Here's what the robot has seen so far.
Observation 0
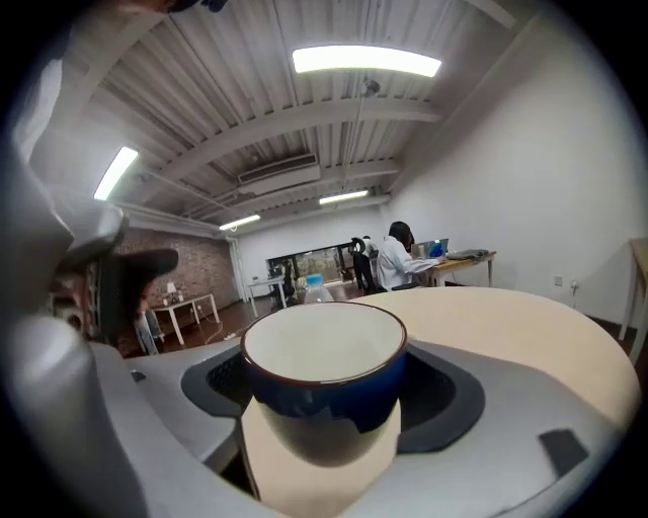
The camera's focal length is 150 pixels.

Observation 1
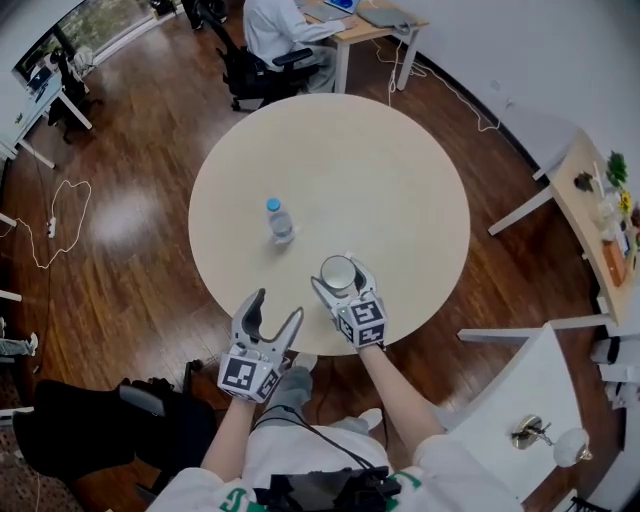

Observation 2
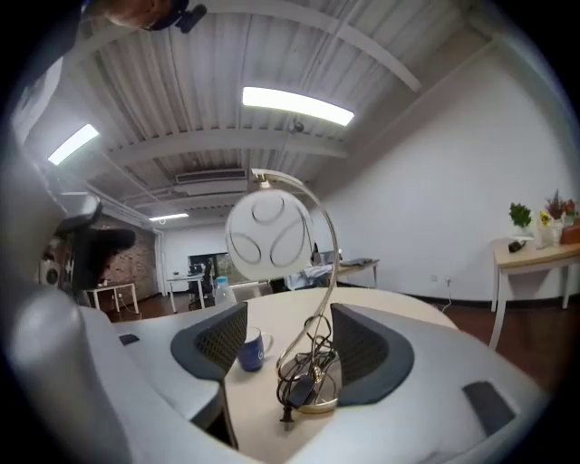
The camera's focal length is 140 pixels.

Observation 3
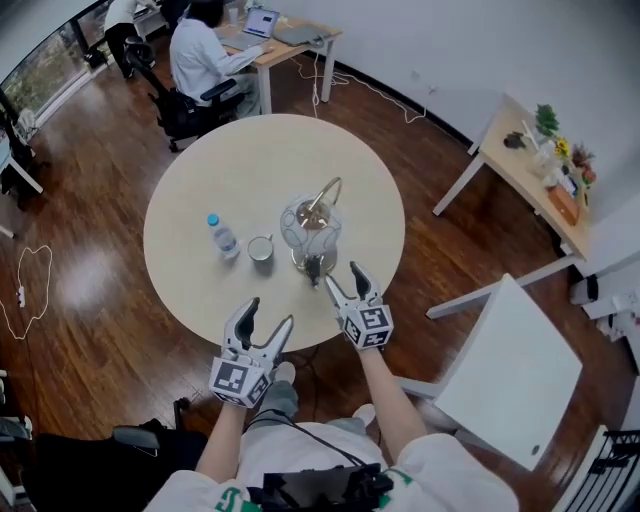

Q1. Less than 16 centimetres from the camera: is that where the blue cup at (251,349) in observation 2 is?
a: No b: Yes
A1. a

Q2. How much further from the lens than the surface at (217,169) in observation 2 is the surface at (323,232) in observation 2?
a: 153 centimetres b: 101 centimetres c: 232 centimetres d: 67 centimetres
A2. a

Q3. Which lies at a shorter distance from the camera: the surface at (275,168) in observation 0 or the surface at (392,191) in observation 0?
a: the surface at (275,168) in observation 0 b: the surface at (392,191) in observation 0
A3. a

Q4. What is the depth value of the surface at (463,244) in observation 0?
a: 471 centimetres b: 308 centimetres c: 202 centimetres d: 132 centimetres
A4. c

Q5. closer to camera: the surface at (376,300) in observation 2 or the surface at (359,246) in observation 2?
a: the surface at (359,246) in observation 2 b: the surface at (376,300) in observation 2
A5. b

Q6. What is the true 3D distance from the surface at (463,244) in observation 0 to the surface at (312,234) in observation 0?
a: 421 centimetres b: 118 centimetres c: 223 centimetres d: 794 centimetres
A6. a

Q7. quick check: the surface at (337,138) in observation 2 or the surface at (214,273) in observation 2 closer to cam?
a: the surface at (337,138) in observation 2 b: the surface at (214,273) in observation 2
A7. a

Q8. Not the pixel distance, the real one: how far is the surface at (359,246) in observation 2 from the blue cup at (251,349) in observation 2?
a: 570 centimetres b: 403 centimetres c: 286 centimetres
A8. c

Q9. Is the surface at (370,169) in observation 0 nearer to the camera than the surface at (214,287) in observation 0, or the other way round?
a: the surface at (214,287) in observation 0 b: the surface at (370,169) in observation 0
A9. b

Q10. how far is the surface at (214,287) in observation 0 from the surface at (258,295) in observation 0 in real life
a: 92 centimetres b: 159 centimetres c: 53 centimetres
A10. b

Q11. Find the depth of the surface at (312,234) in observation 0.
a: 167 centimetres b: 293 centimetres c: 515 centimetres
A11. c

